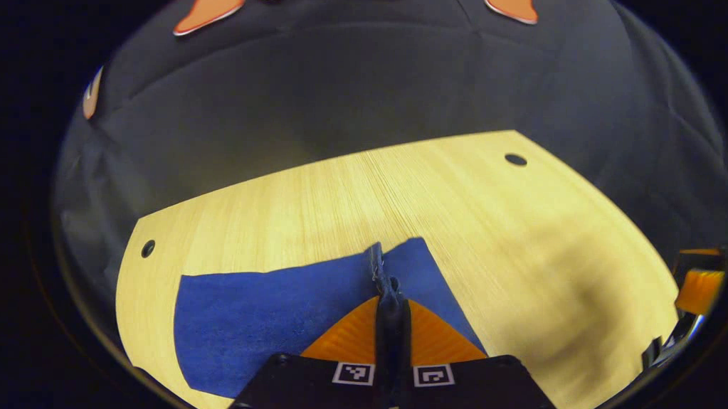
> Tell me the distance from the viewpoint to the spot at (554, 180).
roughly 355 mm
> Tell me the distance between the spot at (272, 225) and the spot at (569, 203).
roughly 556 mm
> the camera and the spot at (255, 225) more than 680 mm apart?
no
> depth from camera for the spot at (419, 174)
roughly 417 mm
> Give me the range from the camera to the spot at (272, 225).
roughly 380 mm
> Find the distance between the spot at (472, 201) and the camera.
roughly 349 mm
> Taking depth into account, what's the distance between the spot at (507, 153) and the spot at (472, 201)?
roughly 208 mm
> Which one is closer to the lens, the spot at (507, 153) or the spot at (569, 203), in this image?
the spot at (569, 203)
